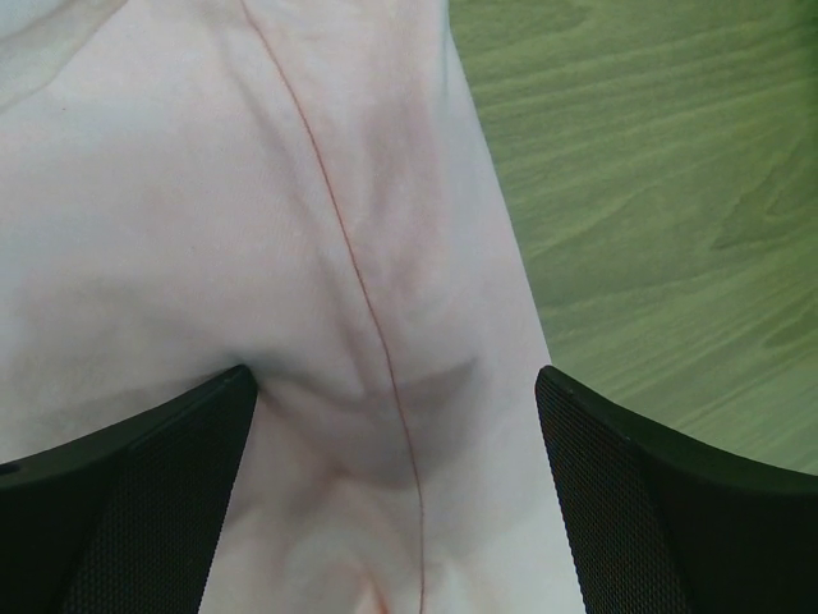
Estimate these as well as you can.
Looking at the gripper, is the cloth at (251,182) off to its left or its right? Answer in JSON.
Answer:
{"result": "left"}
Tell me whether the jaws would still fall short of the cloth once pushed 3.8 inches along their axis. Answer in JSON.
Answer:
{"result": false}
